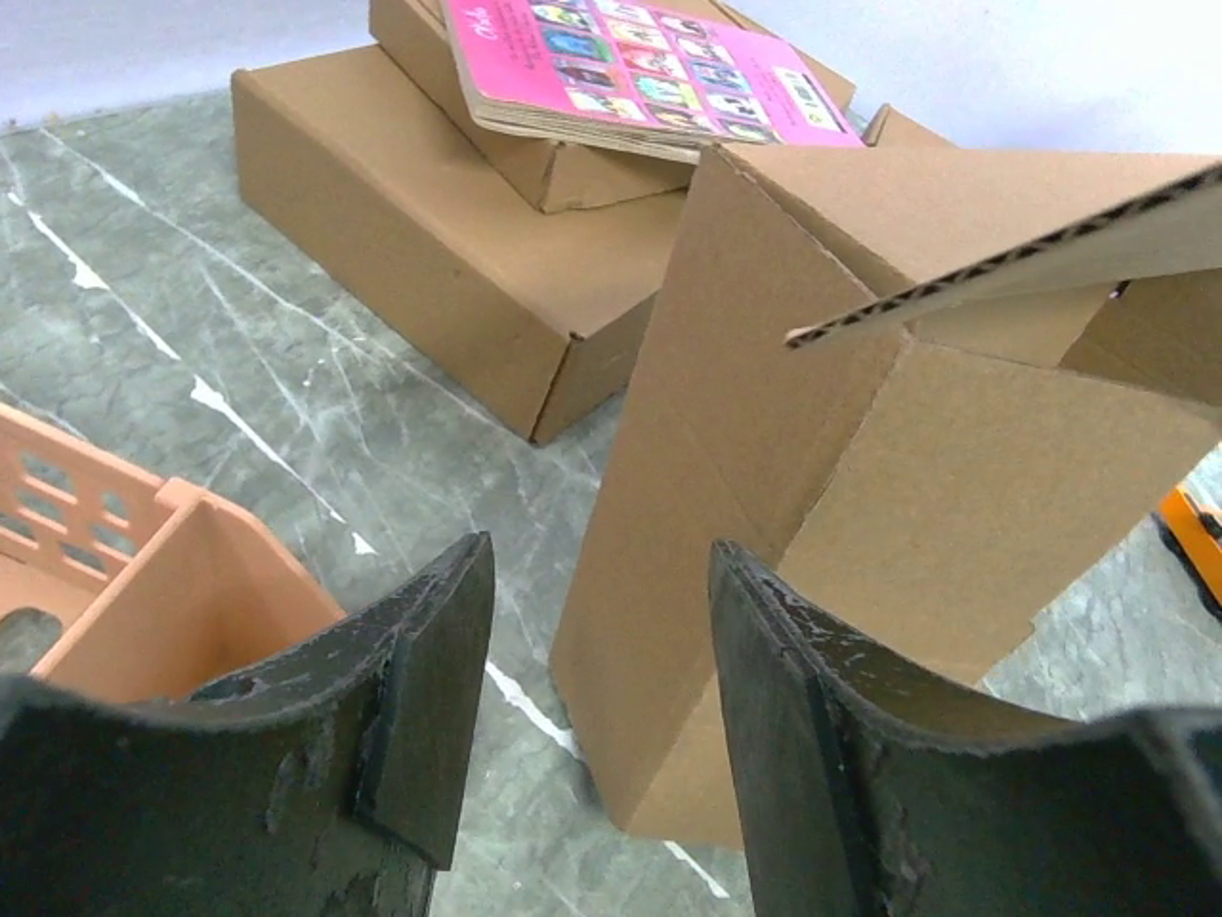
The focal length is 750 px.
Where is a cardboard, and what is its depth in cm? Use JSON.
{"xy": [930, 469], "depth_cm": 12.8}
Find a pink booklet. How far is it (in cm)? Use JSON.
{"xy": [613, 75], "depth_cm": 31.6}
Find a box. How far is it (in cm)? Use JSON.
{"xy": [524, 300], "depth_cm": 27.3}
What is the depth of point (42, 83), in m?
0.340
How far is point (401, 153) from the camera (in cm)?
30.0
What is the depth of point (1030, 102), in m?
0.616
